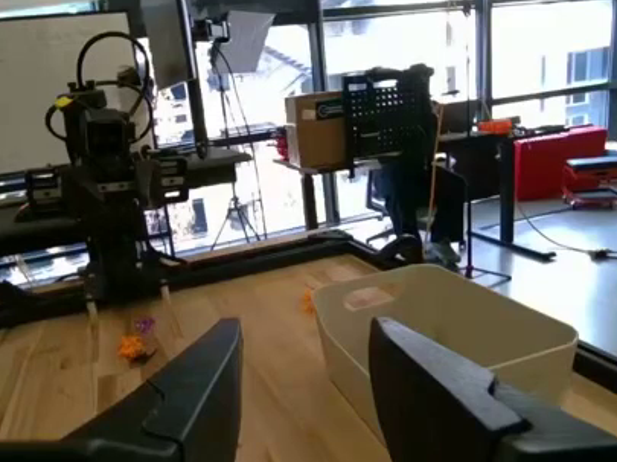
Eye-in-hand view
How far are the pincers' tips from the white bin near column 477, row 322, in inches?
14.8 inches.
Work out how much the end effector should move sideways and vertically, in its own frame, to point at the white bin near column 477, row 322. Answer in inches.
Right: 7.0 inches, down: 6.1 inches.
